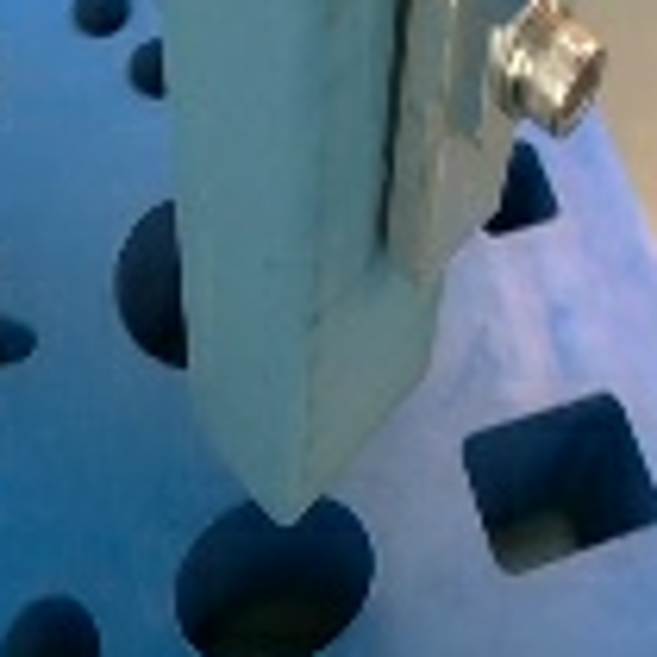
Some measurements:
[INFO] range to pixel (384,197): 14.1 centimetres.
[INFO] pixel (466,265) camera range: 26.1 centimetres.
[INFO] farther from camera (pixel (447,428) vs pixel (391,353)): Pixel (447,428).
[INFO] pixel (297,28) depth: 11.0 centimetres.
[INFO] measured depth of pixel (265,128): 12.3 centimetres.
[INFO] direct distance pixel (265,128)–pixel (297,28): 1.5 centimetres.
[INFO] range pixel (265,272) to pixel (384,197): 1.9 centimetres.
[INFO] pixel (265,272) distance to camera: 14.1 centimetres.
